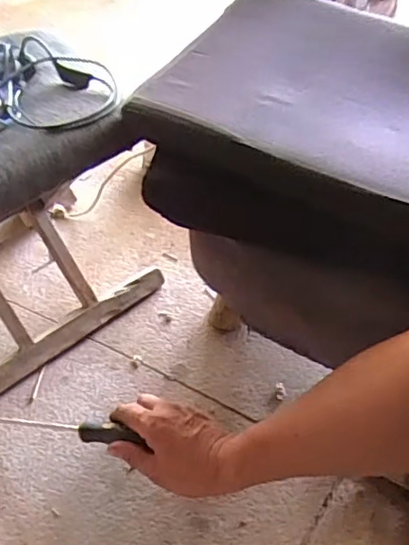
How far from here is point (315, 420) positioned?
0.424m

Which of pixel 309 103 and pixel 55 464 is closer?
pixel 309 103

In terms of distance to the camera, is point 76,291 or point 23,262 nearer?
point 76,291

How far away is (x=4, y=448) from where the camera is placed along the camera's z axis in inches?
24.14

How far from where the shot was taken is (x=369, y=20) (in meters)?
0.579

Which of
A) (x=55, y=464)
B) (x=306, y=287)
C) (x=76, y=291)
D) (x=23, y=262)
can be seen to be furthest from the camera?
(x=23, y=262)

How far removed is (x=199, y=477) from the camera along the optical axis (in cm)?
49.8

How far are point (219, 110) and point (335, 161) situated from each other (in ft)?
0.364

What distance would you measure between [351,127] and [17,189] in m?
0.288

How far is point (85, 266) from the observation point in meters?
0.792

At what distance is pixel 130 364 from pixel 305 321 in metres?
0.250

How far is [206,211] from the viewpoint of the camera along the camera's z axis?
0.489 metres

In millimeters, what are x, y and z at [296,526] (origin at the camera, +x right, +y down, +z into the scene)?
(93, 258, 555)

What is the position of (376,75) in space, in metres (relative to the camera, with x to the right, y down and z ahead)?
(0.148, -0.168, 0.528)

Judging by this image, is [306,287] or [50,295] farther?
[50,295]

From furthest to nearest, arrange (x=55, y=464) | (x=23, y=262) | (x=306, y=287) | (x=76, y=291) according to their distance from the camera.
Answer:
(x=23, y=262) → (x=76, y=291) → (x=55, y=464) → (x=306, y=287)

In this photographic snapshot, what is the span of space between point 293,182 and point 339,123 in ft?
0.241

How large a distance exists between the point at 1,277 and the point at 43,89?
295 mm

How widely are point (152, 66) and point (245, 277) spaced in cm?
109.9

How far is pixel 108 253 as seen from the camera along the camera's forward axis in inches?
31.86

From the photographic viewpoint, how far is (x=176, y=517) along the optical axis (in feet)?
1.834

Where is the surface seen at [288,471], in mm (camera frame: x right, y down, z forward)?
(70, 169, 465)

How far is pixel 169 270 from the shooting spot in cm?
78.2
